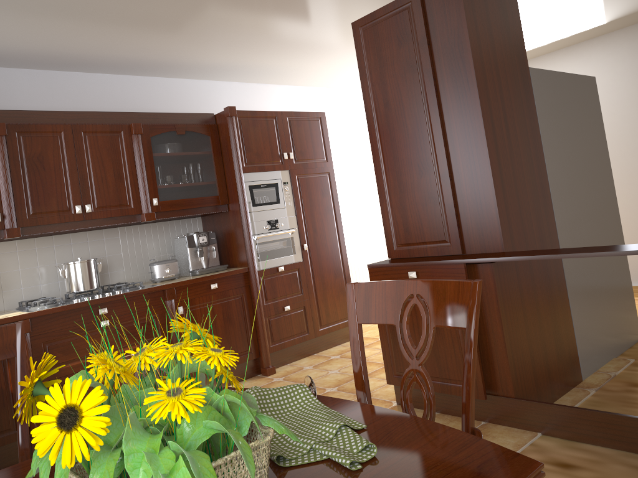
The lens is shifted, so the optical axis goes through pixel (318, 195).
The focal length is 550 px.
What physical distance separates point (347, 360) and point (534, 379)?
1734 mm

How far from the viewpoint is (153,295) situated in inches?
144

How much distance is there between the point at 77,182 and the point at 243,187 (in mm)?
1155

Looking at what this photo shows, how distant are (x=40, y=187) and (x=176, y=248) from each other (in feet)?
3.73

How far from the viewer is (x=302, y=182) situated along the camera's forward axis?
4.64 m

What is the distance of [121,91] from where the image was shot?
4304mm

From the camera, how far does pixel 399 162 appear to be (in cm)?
306

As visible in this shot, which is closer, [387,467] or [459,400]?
[387,467]

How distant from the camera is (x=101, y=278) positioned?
401 cm

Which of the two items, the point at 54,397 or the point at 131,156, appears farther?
the point at 131,156

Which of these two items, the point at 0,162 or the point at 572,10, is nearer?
the point at 0,162

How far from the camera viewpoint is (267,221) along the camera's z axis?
4355 mm

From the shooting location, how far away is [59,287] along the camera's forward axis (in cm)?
382

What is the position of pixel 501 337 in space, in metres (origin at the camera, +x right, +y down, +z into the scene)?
(0.85, 0.66, 2.56)

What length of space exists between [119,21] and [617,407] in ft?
11.1

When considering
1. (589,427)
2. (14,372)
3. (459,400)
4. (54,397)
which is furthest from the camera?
(14,372)

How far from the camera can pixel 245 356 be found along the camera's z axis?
405cm

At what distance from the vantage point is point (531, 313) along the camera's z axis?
8.96 ft

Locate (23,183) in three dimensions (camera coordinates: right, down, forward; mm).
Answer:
(-1793, -67, 3340)

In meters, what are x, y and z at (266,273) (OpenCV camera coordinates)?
(-0.41, 0.61, 4.27)

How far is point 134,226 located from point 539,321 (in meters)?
2.94

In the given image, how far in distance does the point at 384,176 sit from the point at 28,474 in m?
2.63

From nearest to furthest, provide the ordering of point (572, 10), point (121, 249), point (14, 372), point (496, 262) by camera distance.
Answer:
point (496, 262) → point (14, 372) → point (121, 249) → point (572, 10)
